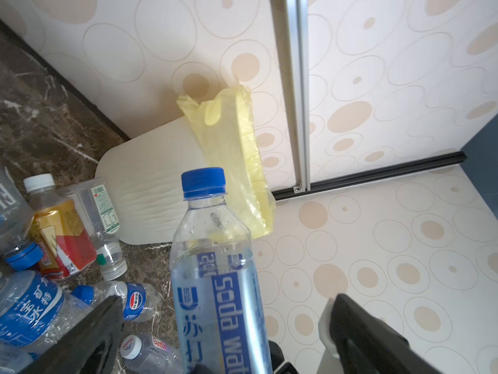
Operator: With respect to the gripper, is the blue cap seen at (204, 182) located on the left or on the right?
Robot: left
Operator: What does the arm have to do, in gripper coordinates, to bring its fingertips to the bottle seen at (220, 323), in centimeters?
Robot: left: 0.2, then down: 3.8, then forward: 1.7
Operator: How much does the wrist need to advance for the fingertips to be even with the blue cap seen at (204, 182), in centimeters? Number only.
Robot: 6.9
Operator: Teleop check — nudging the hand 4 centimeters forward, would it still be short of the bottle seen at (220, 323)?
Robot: no
